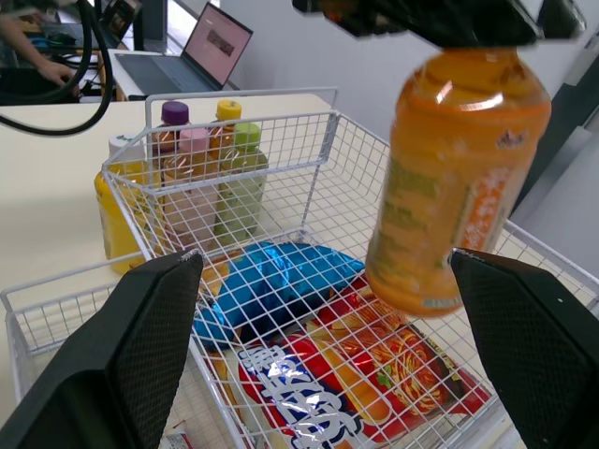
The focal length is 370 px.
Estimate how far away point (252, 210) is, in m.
0.458
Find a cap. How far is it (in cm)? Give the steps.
Position in the image: (175, 111)
Edges: (162, 113), (188, 113)
Size in the image = 188 - 162 = 26 px
True size ≈ 2.9 cm
Depth = focal length · true size / size in the image = 370 · 2.9 / 26 = 41.3 cm
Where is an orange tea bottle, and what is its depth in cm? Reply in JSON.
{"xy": [462, 140], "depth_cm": 14.1}
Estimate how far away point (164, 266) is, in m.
0.080
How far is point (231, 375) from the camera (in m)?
0.279
